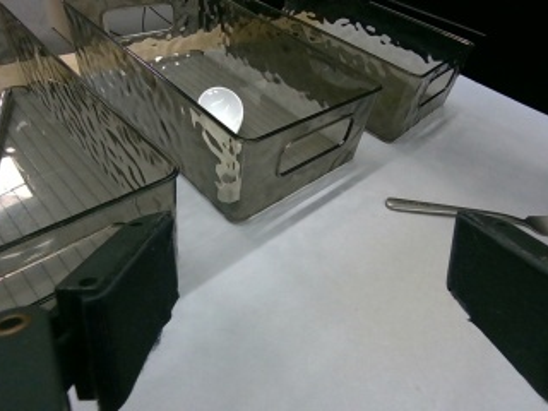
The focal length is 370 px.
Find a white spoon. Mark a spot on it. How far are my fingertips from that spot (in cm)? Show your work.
Where the fingertips would meet: at (315, 230), depth ≈ 11.4 cm
White spoon: at (220, 100), depth ≈ 35.0 cm
Ahead = object depth - fingertip depth = 35.0 - 11.4 = 23.6 cm
Right of the fingertips ≈ -7.0 cm
Down from the fingertips ≈ -10.7 cm
Distance = √(ahead² + right² + down²) = √(23.6² + (-7.0)² + (-10.7)²) = 26.8 cm
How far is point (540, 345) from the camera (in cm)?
7.2
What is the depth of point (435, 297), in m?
0.259
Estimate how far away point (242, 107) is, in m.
0.351
